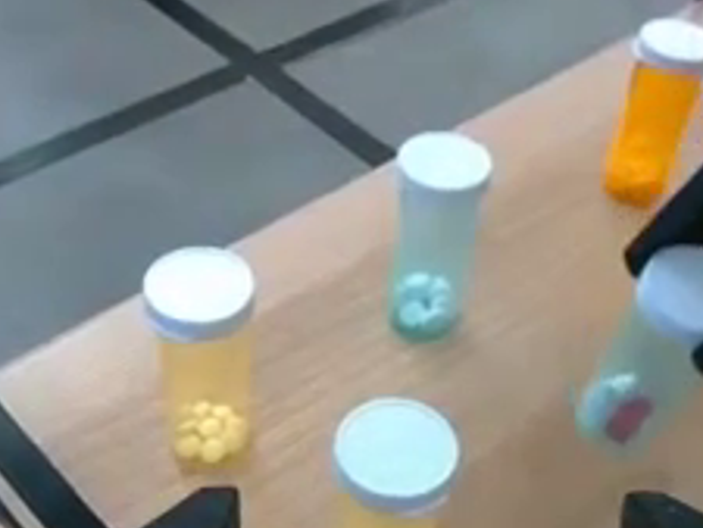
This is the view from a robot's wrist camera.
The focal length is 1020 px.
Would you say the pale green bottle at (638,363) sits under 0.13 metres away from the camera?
No
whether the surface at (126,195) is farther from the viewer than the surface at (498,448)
Yes
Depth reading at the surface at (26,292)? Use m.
~1.724 metres
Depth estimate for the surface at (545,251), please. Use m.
~0.356 metres
